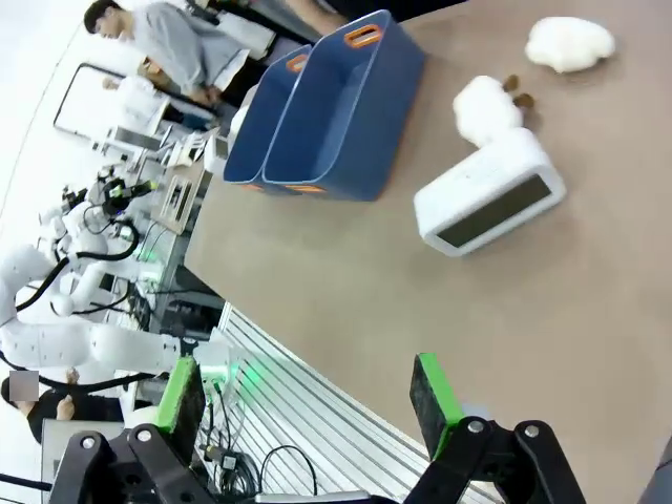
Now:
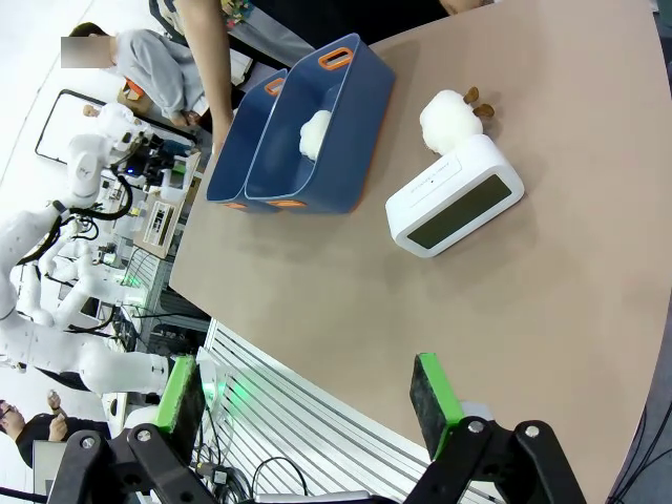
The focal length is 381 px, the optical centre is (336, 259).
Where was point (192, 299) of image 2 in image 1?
[206, 282]
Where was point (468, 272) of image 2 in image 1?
[500, 276]
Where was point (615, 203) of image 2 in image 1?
[661, 214]
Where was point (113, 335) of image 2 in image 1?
[128, 310]
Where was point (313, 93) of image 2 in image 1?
[338, 72]
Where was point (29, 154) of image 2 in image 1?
[47, 128]
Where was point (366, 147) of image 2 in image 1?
[394, 132]
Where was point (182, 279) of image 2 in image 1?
[197, 259]
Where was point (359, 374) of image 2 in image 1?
[377, 374]
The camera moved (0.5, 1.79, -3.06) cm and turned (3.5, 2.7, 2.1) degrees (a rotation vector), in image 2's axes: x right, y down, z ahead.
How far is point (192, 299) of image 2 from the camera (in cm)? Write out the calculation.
Match in image 1: (206, 282)
Lens distortion: too large to triangulate
Depth: about 92.6 cm
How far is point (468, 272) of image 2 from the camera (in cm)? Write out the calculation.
Match in image 1: (500, 276)
Lens distortion: too large to triangulate
Depth: about 38.3 cm
